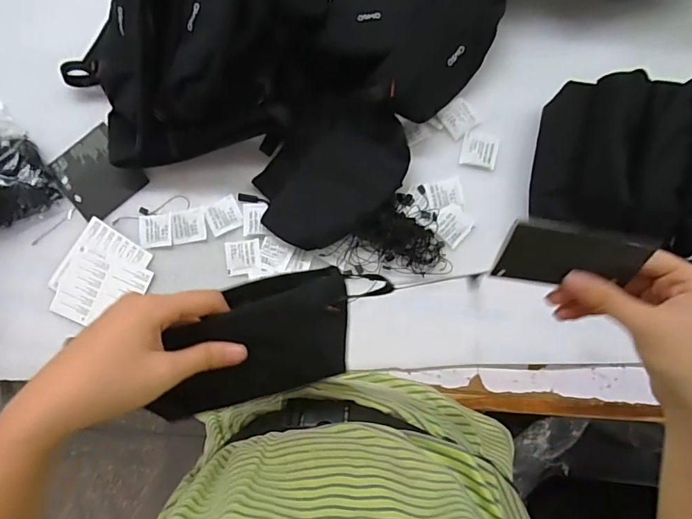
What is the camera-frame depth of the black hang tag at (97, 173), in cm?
56.4
